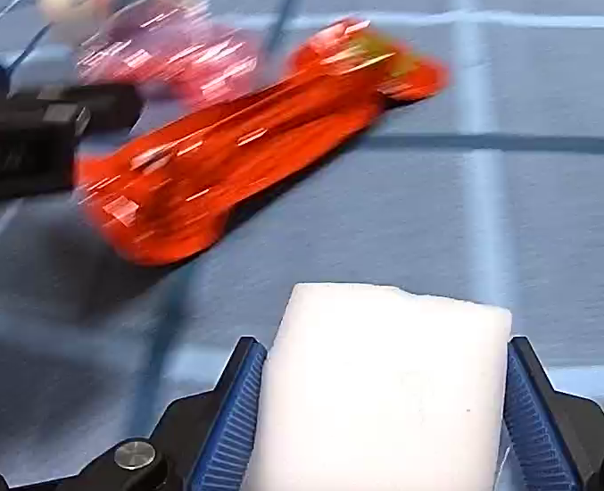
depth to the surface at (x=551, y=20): 25.9 cm.
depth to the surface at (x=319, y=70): 22.4 cm.
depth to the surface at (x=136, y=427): 15.8 cm.
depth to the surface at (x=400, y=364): 11.2 cm.
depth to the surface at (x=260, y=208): 20.8 cm.
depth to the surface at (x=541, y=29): 25.4 cm.
